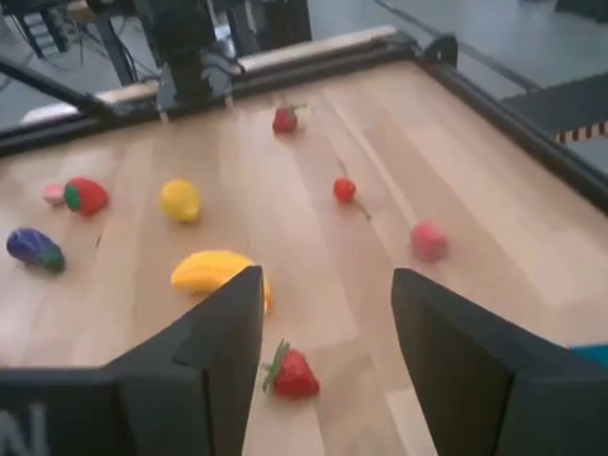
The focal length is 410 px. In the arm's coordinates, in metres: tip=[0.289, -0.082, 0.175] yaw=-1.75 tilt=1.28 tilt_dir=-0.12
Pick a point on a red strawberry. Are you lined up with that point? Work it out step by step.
Red strawberry: pixel (290, 379)
Where the gripper would land if lowered straight down: below the image
Offset right in the image ≈ -0.036 m
Offset up in the image ≈ 0.077 m
Image right, in the arm's axes = (cos(yaw), sin(yaw)) = (cos(-1.75), sin(-1.75)) = (-0.178, -0.984)
Image up, in the arm's axes = (-sin(yaw), cos(yaw)) = (0.984, -0.178)
Move = offset right × image right + offset up × image up = -0.036 × (-0.178, -0.984) + 0.077 × (0.984, -0.178) = (0.082, 0.022) m
Target = tip + move = (0.289, -0.082) + (0.082, 0.022) = (0.371, -0.060) m
Length of the move = √(0.082² + 0.022²) = 0.085 m
Lined up (within 0.02 m)? 0.085 ≥ 0.02, so no
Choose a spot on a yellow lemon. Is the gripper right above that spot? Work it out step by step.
Yellow lemon: pixel (179, 191)
Where the gripper would land if lowered straight down: below the image
Offset right in the image ≈ -0.154 m
Offset up in the image ≈ 0.291 m
Image right, in the arm's axes = (cos(yaw), sin(yaw)) = (cos(-1.75), sin(-1.75)) = (-0.178, -0.984)
Image up, in the arm's axes = (-sin(yaw), cos(yaw)) = (0.984, -0.178)
Move = offset right × image right + offset up × image up = -0.154 × (-0.178, -0.984) + 0.291 × (0.984, -0.178) = (0.314, 0.100) m
Target = tip + move = (0.289, -0.082) + (0.314, 0.100) = (0.603, 0.018) m
Length of the move = √(0.314² + 0.100²) = 0.330 m
Lined up (within 0.02 m)? 0.330 ≥ 0.02, so no
